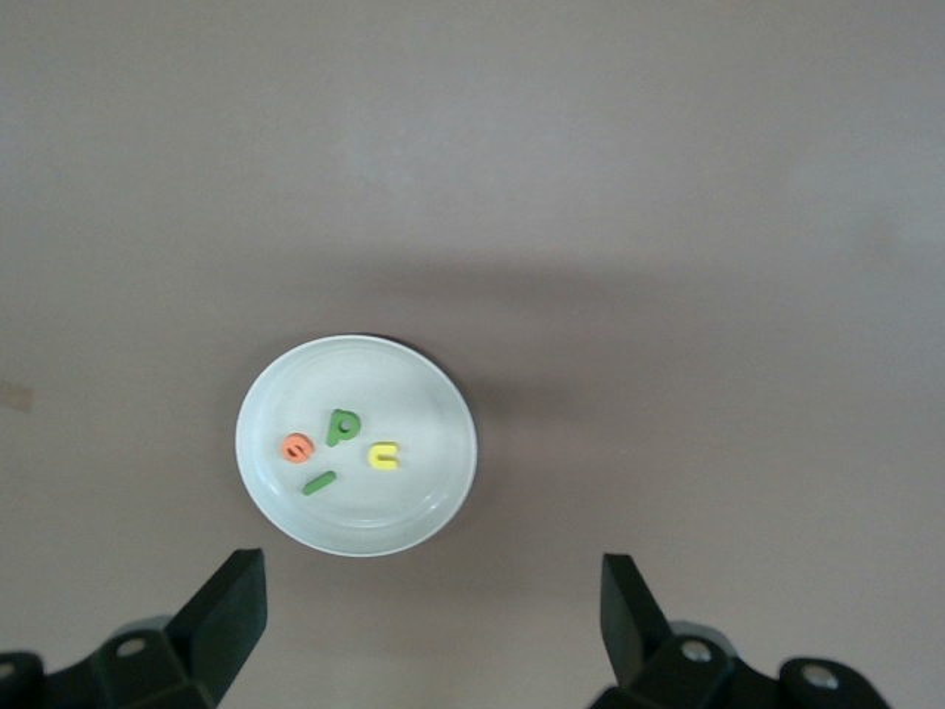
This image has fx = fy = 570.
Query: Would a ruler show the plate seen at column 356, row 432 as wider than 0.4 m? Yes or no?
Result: no
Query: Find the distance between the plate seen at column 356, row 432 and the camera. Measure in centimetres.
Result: 48.5 cm
